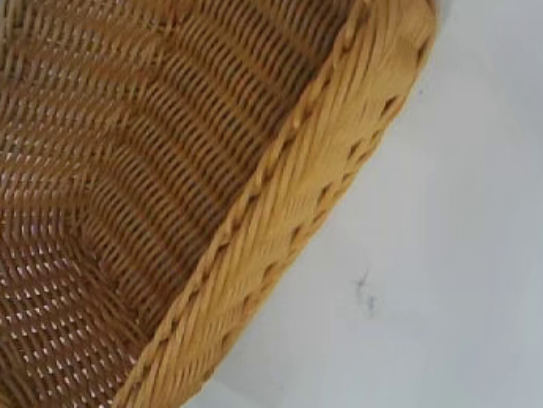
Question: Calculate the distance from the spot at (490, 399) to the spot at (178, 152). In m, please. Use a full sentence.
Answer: The vector from the spot at (490, 399) to the spot at (178, 152) has a length of 0.193 m.

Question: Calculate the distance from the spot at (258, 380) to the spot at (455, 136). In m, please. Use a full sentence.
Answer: The vector from the spot at (258, 380) to the spot at (455, 136) has a length of 0.145 m.

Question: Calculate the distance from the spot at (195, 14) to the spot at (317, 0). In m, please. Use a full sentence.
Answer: The vector from the spot at (195, 14) to the spot at (317, 0) has a length of 0.073 m.

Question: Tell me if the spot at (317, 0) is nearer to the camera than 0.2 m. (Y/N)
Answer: N

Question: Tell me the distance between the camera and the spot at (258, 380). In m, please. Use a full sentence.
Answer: The spot at (258, 380) is at a depth of 0.374 m.

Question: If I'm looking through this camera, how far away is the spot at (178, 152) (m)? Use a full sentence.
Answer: The camera sees the spot at (178, 152) at a depth of 0.408 m.

